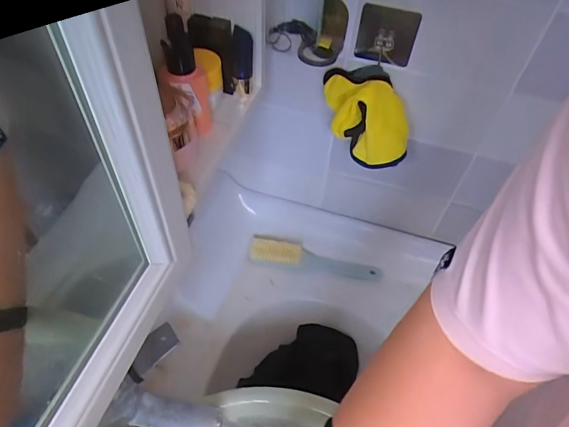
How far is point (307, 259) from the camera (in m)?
0.77
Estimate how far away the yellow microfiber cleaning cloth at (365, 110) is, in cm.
58.7
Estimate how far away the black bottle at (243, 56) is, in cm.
49.1
